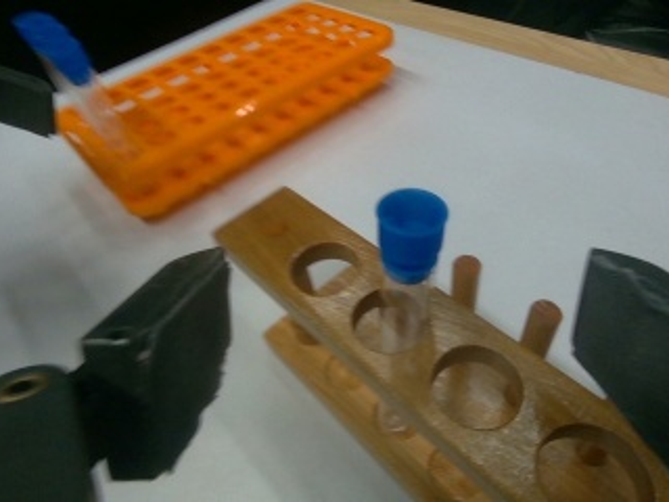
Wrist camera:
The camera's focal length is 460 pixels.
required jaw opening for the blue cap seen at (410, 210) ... 0.5 inches.
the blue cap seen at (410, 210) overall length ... 0.9 inches.
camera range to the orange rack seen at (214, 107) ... 12.5 inches.
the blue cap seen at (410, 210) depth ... 4.1 inches.
